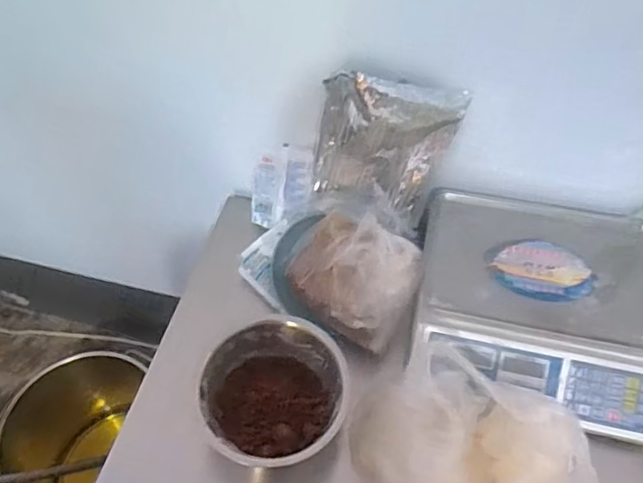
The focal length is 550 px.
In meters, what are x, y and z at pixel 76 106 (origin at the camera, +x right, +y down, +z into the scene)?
(-0.748, -0.413, 1.634)

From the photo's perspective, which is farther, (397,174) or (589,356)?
(397,174)

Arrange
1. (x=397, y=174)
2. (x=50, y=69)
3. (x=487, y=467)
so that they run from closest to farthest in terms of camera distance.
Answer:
1. (x=487, y=467)
2. (x=397, y=174)
3. (x=50, y=69)

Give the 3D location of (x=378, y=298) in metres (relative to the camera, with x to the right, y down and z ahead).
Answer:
(0.080, 0.081, 0.799)

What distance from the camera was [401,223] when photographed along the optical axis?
2.926ft

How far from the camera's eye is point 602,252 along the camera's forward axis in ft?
2.991

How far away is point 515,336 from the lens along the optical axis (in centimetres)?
78.4

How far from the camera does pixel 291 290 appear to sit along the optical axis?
0.858m

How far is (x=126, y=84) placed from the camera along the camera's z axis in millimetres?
1598

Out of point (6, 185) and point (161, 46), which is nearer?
point (161, 46)

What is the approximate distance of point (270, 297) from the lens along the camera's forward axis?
35.62 inches

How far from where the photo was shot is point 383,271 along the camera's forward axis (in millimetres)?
793

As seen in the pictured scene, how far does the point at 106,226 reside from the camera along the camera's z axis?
1781 millimetres

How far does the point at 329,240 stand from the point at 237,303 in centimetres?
20.5

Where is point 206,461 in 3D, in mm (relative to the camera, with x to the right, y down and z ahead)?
(-174, 331, 835)

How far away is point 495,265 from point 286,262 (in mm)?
314

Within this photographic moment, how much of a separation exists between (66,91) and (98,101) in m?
0.096

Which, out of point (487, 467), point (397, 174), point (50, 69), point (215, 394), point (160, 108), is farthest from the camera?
point (160, 108)

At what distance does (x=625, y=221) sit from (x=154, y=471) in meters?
0.808

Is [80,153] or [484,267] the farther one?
[80,153]

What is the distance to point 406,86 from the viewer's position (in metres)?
0.772

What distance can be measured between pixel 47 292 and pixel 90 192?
382 millimetres

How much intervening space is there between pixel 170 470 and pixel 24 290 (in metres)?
1.299
